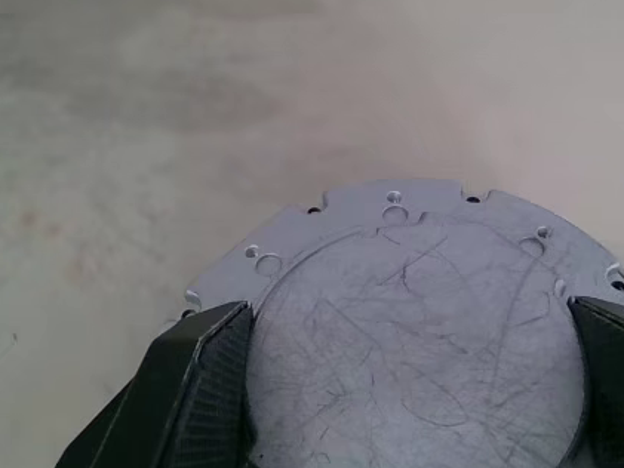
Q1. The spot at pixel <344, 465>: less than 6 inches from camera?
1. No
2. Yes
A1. 2

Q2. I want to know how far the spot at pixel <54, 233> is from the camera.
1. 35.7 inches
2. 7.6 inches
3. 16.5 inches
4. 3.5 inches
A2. 2

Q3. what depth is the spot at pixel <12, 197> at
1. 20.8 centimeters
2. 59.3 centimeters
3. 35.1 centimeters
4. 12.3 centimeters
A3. 1

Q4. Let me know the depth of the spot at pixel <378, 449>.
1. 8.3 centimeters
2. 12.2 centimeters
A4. 1

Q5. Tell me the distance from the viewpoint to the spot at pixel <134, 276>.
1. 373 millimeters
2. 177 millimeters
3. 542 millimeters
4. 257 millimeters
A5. 2

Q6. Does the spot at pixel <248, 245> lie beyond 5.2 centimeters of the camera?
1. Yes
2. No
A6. 1

